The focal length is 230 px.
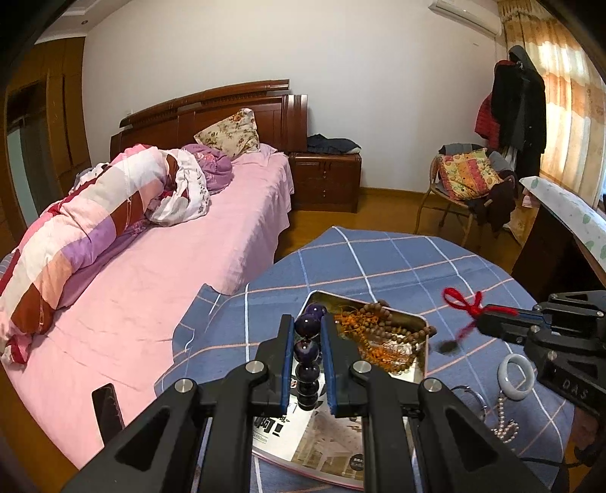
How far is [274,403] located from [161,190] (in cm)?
103.4

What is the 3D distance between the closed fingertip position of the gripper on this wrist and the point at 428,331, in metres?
0.171

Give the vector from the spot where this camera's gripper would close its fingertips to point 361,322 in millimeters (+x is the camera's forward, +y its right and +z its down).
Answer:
(126, 65, 34)

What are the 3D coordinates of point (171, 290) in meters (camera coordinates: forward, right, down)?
(0.537, -0.350, 0.074)

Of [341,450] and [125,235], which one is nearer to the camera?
[341,450]

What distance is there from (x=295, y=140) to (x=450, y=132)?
1500 millimetres

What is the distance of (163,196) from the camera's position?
2.727 ft

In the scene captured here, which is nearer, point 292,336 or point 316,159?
point 292,336

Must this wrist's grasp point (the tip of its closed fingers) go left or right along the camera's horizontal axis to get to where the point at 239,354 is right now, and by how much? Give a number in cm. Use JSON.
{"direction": "left", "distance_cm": 7.8}

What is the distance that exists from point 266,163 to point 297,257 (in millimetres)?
1239

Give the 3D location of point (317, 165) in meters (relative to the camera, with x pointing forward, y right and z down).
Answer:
(1.619, 0.089, -0.711)

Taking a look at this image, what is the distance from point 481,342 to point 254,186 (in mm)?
1125

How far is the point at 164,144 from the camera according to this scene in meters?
1.592

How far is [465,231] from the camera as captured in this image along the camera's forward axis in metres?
1.165

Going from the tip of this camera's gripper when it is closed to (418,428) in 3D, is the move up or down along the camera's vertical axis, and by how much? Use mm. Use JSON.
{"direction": "down", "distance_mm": 20}

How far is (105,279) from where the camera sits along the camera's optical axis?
551mm

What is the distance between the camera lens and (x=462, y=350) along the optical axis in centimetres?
25.1

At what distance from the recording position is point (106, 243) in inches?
23.31

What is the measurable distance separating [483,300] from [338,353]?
1.213 ft

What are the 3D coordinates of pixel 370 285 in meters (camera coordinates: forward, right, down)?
(0.349, 0.100, 0.036)

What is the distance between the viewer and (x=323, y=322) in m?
0.113

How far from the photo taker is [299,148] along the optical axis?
5.431 feet

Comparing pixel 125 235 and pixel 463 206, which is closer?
pixel 125 235

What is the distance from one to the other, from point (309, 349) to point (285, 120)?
1819mm

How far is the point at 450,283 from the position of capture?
0.348m

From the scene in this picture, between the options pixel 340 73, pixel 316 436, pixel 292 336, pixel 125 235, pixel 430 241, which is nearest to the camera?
pixel 292 336

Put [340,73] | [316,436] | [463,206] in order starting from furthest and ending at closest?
[340,73] → [463,206] → [316,436]
